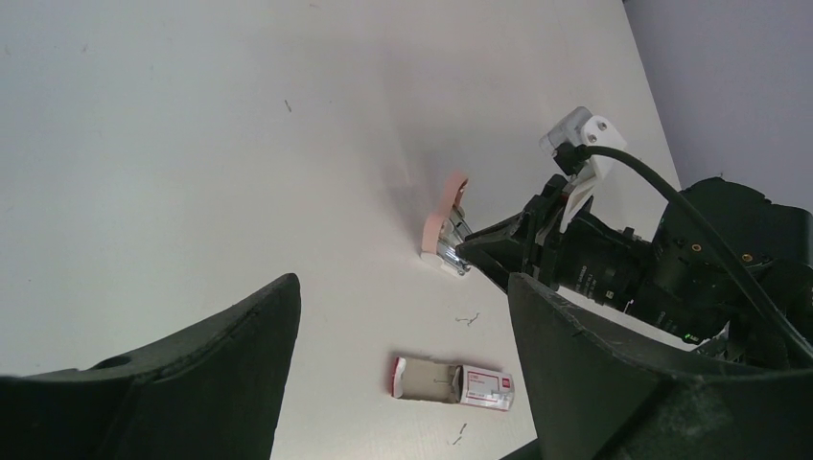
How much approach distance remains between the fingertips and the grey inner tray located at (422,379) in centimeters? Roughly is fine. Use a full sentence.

Along the tool axis, the grey inner tray located at (422,379) sits beyond the tool tip by 7 cm.

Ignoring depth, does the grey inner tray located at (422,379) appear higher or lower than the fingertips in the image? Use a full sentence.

The grey inner tray located at (422,379) is lower in the image.

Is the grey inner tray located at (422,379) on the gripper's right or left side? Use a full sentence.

The side of the gripper that the grey inner tray located at (422,379) is on is the right.

